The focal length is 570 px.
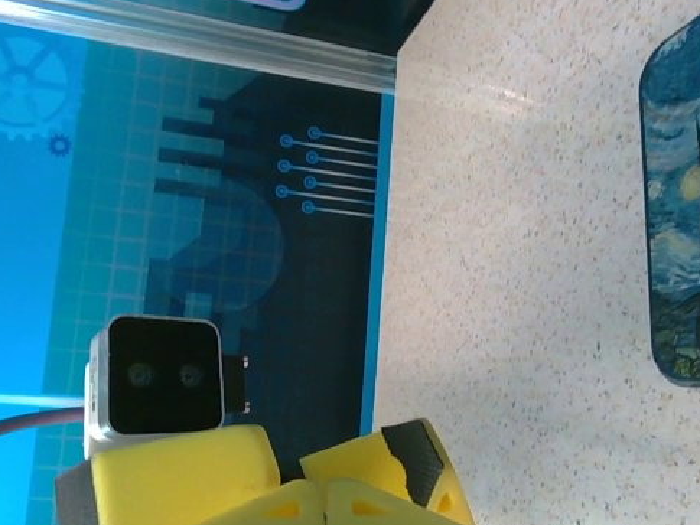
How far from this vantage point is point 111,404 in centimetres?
17.8

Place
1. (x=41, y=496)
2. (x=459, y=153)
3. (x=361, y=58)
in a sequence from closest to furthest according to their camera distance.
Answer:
(x=459, y=153)
(x=41, y=496)
(x=361, y=58)

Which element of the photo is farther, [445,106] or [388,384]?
[388,384]

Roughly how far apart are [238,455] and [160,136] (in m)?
0.722

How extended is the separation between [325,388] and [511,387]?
0.387 metres

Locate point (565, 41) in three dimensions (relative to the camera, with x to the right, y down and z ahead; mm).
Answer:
(151, -156, 416)

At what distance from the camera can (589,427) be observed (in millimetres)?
334

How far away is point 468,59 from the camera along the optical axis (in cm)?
56.5

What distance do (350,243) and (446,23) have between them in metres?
0.309

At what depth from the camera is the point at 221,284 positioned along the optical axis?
0.748 meters

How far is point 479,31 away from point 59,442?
65.6 cm

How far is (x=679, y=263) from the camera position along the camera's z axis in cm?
20.0

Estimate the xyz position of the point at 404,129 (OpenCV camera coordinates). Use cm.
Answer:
(6.7, -16.5, 72.1)

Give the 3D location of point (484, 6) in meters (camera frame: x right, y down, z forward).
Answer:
(0.125, -0.239, 0.550)

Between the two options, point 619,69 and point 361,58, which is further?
point 361,58

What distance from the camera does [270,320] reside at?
759mm

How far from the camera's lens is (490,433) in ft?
1.433

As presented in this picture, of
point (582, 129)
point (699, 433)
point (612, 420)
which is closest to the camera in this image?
point (699, 433)

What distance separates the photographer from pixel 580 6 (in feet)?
1.322

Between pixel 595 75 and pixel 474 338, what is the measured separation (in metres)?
0.217

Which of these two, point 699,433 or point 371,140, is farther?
point 371,140

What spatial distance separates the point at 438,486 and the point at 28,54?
805mm

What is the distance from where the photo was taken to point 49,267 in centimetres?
69.0
